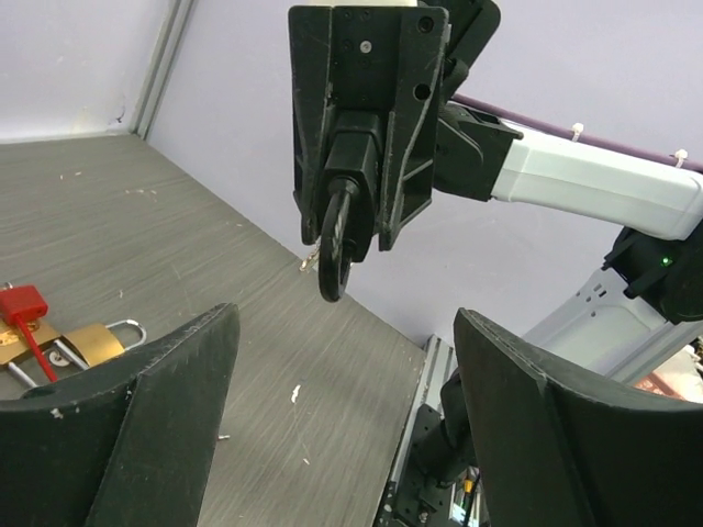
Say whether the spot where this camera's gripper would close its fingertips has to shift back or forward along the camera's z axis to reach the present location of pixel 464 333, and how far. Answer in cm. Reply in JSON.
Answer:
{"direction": "back", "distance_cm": 1.8}

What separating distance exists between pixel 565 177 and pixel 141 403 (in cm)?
34.5

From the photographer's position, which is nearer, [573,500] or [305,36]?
[573,500]

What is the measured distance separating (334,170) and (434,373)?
0.623m

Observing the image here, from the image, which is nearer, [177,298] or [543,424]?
[543,424]

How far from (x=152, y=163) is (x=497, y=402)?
2.719 ft

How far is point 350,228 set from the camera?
196mm

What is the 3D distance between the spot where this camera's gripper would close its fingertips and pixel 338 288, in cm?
2.0

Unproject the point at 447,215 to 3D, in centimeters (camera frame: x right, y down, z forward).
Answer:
(17.0, -8.9, 76.4)

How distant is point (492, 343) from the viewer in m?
0.106

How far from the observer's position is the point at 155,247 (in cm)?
61.9

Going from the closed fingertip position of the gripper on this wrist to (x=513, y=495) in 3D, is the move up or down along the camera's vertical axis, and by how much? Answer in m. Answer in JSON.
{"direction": "down", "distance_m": 0.033}

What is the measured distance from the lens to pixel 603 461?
0.060 meters

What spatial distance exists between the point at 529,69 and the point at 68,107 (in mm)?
747

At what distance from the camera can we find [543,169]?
13.08 inches

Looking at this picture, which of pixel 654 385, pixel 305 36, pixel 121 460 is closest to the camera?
pixel 121 460

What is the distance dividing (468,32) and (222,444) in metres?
0.432

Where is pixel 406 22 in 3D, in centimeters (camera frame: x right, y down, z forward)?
(2.7, -11.9, 20.8)

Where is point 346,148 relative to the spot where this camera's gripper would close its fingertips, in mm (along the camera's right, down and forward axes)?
(0, -69, 44)

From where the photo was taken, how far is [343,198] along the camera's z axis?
17.3 cm

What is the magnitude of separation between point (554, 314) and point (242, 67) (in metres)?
0.668

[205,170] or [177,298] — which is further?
[205,170]

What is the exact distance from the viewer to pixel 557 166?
1.090 feet

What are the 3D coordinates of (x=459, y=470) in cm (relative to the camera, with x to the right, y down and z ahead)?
(13.3, 25.2, 52.7)

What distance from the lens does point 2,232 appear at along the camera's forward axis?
1.637 ft

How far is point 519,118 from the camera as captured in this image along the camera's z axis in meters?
0.352

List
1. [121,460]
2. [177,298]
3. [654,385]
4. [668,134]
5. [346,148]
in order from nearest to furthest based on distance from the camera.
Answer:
[121,460]
[346,148]
[177,298]
[668,134]
[654,385]
